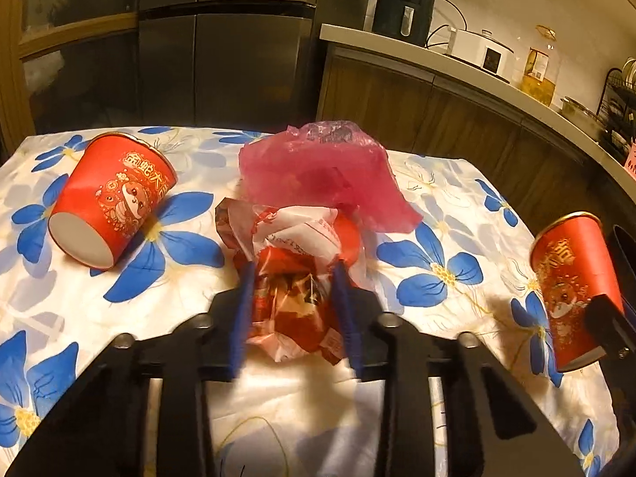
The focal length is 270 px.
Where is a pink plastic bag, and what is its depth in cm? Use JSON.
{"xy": [323, 177], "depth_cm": 14.0}
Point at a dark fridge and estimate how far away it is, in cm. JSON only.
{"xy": [231, 19], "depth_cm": 60.9}
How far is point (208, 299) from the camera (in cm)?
14.0
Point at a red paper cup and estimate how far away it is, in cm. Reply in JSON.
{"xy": [112, 201], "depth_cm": 13.1}
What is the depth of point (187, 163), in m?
0.24
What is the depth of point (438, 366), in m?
0.06
